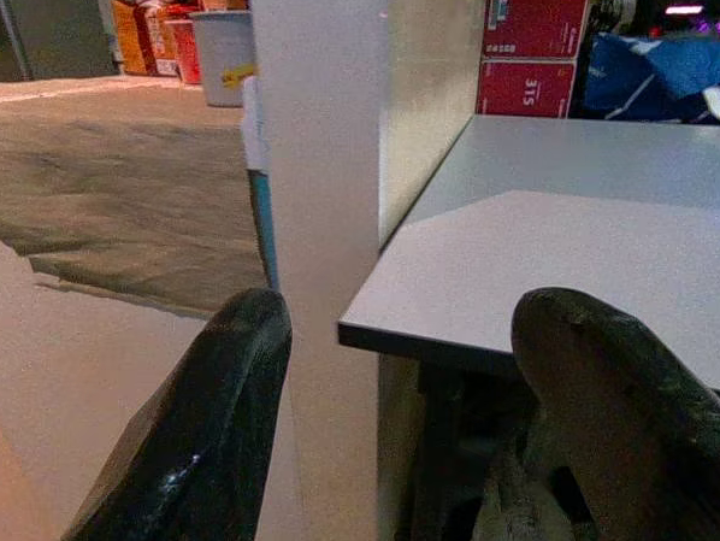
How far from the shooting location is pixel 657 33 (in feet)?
3.384

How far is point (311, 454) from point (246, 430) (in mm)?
524

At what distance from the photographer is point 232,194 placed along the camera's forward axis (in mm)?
420

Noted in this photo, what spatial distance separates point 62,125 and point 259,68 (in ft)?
0.733

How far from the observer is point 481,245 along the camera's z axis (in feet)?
1.234

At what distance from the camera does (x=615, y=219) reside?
415mm

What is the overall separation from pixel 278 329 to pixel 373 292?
0.224 m

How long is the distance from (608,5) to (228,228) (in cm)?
95.7

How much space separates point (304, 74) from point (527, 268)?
0.685 feet

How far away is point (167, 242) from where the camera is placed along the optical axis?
0.482m

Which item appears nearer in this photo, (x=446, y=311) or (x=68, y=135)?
(x=446, y=311)

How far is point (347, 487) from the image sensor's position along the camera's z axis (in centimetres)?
56.0

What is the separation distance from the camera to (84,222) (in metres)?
0.507

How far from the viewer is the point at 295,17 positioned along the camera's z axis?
33.1 centimetres

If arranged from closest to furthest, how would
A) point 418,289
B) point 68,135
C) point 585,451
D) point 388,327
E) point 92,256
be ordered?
point 585,451 → point 388,327 → point 418,289 → point 68,135 → point 92,256

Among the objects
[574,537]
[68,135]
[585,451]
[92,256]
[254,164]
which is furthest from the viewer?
[574,537]

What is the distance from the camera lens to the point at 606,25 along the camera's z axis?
0.978 metres

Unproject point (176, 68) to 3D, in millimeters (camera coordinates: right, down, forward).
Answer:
(-329, -363, 881)

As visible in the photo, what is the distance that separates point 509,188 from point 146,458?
490 millimetres

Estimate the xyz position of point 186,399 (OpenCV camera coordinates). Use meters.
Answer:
(-0.023, 0.017, 0.064)

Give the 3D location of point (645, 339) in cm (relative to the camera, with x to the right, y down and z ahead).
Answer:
(4.2, 1.0, 7.2)

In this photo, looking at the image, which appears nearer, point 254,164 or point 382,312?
point 382,312

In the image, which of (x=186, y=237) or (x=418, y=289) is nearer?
(x=418, y=289)
